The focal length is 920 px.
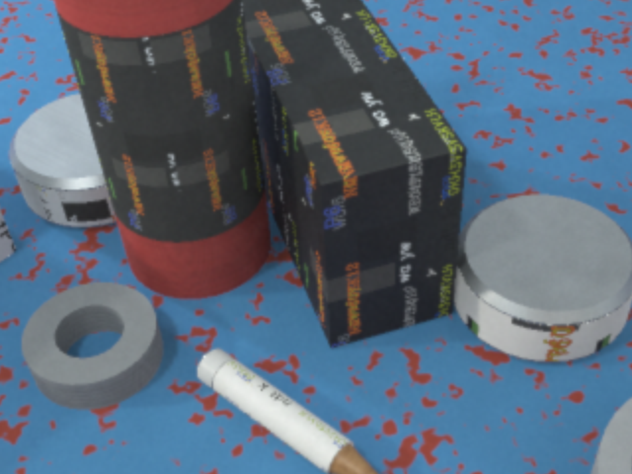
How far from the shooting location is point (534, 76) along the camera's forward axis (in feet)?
1.923

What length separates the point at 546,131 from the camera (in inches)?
21.47

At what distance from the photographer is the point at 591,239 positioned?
0.429 metres

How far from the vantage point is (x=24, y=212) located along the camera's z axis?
0.516 metres

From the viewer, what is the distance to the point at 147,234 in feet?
1.428

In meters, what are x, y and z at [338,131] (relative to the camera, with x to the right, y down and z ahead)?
(0.010, -0.044, 0.385)

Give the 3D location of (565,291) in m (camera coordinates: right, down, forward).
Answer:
(0.112, 0.024, 0.407)

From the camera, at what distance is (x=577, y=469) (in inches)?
14.99

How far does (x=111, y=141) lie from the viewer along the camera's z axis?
1.318ft

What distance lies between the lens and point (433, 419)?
1.321 ft
